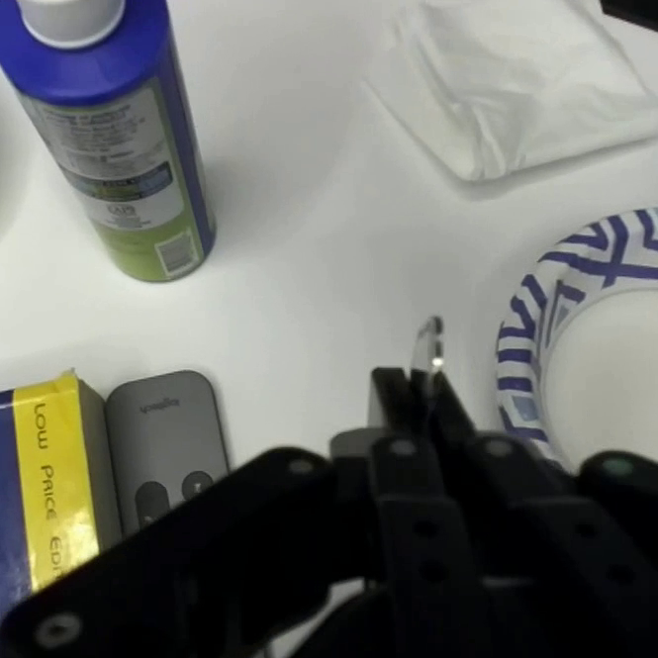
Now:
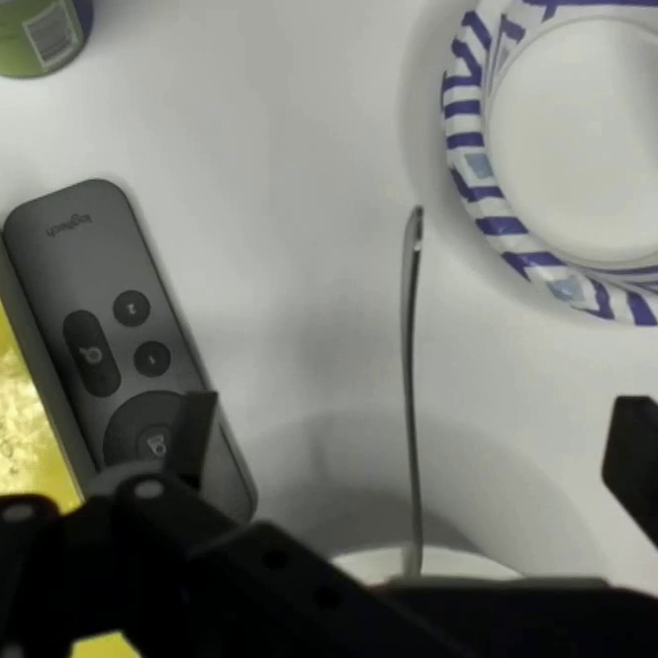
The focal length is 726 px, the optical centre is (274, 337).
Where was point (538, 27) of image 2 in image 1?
[599, 292]
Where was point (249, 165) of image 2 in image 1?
[323, 377]
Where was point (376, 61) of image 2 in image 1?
[448, 304]
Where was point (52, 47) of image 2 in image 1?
[176, 262]
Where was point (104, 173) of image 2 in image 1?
[198, 366]
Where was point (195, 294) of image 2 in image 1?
hidden
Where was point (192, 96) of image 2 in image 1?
[284, 313]
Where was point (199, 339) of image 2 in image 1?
hidden
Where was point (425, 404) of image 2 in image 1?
hidden
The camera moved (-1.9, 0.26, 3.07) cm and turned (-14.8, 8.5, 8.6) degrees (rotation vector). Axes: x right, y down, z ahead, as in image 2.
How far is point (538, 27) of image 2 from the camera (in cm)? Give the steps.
Match in image 1: (599, 292)
Lens distortion: small
Without the rotation = (599, 292) rotated by (14.8, -8.5, -8.6) degrees = (467, 63)
Disparity in x = 467 − 538 = -71 px
Pixels from centre = 467 − 274 = 193 px
Depth = (focal length × move right − pixels from centre × move ahead) / disparity = (726 × (-1.9) − 193 × 3.07) / (-71) = (-1379.4 − 592.51) / (-71) = -1971.91 / (-71) = 27.8 cm
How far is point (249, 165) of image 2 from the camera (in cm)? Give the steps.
Match in image 1: (323, 377)
Lens distortion: small
Without the rotation = (323, 377) rotated by (14.8, -8.5, -8.6) degrees = (206, 188)
Disparity in x = 206 − 249 = -43 px
Pixels from centre = 206 − 274 = -68 px
Depth = (focal length × move right − pixels from centre × move ahead) / disparity = (726 × (-1.9) − (-68) × 3.07) / (-43) = (-1379.4 − (-208.76)) / (-43) = -1170.64 / (-43) = 27.2 cm
